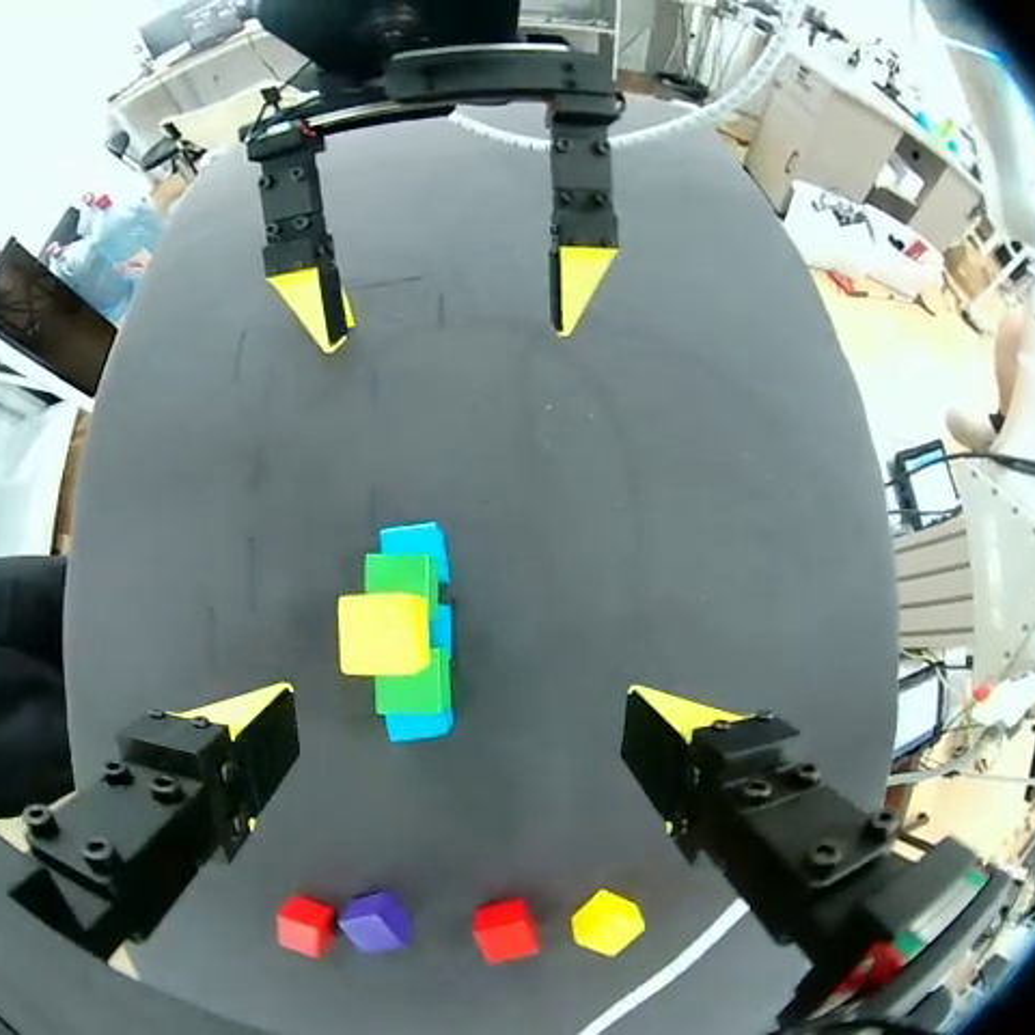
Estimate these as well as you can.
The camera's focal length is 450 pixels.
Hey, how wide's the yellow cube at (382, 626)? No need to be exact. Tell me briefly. roughly 35 millimetres
